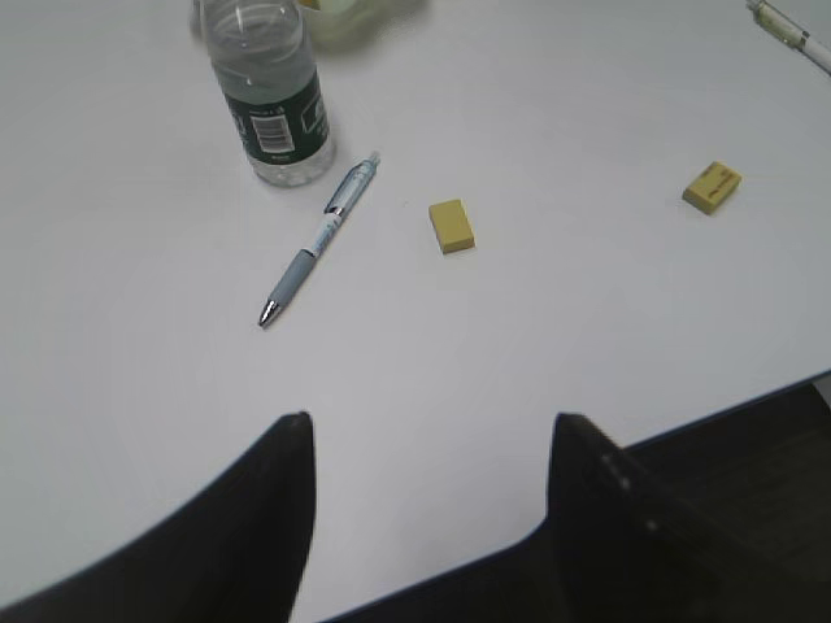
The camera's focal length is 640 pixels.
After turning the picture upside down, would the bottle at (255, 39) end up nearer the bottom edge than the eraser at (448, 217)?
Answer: Yes
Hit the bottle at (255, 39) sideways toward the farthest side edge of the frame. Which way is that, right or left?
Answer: Right
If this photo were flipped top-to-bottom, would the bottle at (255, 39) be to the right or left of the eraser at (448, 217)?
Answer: Left
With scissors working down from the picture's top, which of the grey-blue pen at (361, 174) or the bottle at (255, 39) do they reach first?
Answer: The bottle
